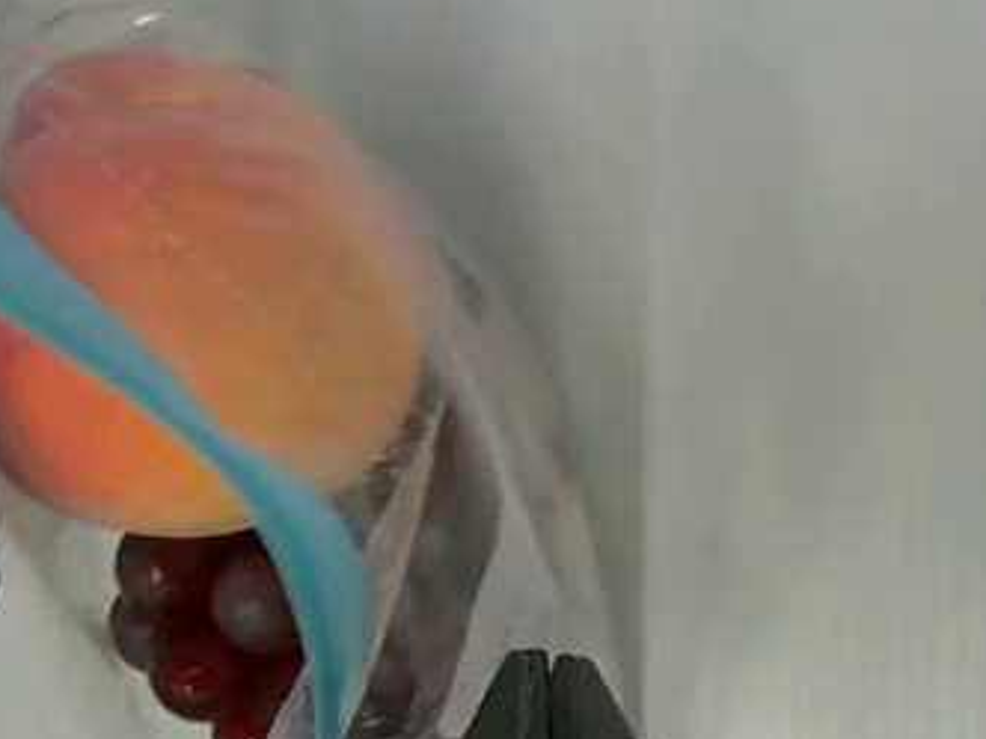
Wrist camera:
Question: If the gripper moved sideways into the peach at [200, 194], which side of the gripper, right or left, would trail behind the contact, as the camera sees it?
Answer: right

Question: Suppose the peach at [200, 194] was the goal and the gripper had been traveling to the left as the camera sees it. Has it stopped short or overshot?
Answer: stopped short

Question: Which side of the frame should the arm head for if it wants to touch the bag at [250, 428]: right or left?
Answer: left

